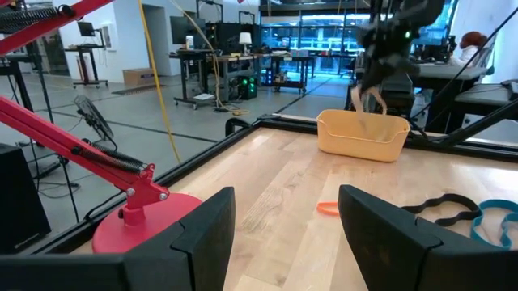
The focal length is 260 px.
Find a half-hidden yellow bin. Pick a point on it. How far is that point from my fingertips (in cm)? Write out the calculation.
Where the fingertips would meet: at (285, 193), depth ≈ 11.0 cm
Half-hidden yellow bin: at (373, 141), depth ≈ 57.1 cm
Forward = object depth − fingertip depth = 57.1 − 11.0 = 46.1 cm
Right of the fingertips ≈ 23.5 cm
Down from the fingertips ≈ -3.3 cm
Total distance = √(forward² + right² + down²) = √(46.1² + 23.5² + (-3.3)²) = 51.8 cm
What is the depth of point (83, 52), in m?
4.969
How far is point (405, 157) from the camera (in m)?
0.618
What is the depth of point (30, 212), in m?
1.485
